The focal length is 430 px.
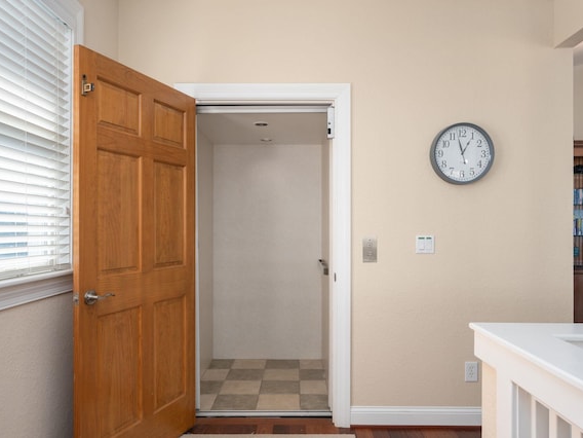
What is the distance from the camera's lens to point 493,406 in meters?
1.50

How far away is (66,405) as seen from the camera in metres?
2.07

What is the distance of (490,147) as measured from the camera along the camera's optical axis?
2.65 metres

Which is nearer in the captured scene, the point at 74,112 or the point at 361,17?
the point at 74,112

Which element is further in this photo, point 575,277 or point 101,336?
point 575,277

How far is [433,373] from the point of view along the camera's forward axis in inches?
106

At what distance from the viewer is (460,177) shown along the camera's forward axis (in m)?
2.66

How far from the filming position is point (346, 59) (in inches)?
106

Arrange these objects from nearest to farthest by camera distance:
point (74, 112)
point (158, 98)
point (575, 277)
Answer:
point (74, 112), point (158, 98), point (575, 277)

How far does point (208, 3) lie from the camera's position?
2685mm

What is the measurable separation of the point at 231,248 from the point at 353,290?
189cm

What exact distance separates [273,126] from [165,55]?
108 cm

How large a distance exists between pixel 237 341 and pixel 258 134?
6.63 ft

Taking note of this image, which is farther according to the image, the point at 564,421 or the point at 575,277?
the point at 575,277

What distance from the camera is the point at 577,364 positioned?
110 cm

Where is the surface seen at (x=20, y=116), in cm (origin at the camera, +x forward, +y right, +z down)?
(176, -110, -42)

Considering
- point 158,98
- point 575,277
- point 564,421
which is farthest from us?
point 575,277

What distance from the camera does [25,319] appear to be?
69.7 inches

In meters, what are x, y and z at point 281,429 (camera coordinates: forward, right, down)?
(2.69, -0.06, 1.30)

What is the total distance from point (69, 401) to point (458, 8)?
3091 mm

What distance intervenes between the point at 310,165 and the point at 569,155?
2229 millimetres

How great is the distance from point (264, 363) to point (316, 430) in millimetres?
1525

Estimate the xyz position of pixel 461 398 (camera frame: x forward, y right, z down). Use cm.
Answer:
(269, 106, 111)
